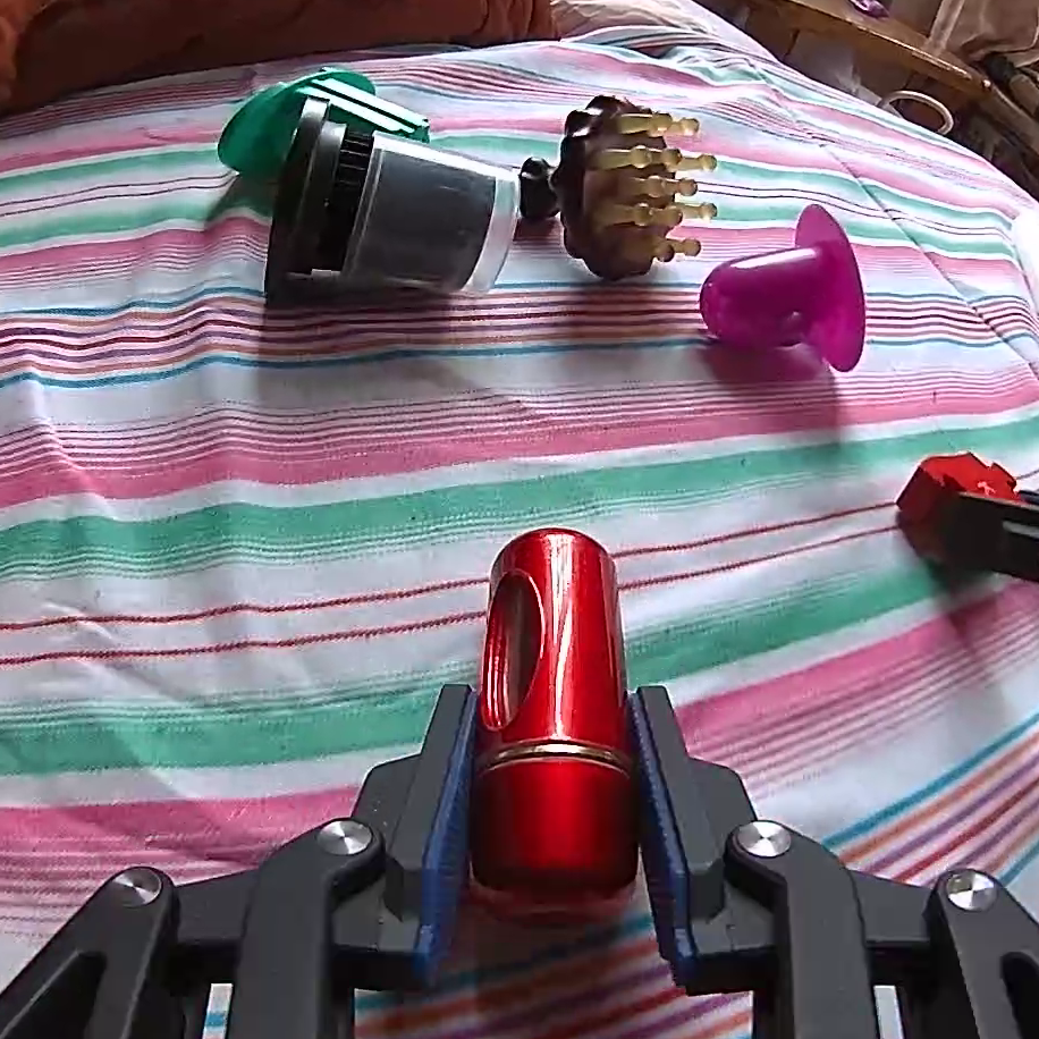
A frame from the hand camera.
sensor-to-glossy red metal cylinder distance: 0.10 meters
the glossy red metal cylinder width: 0.02 meters
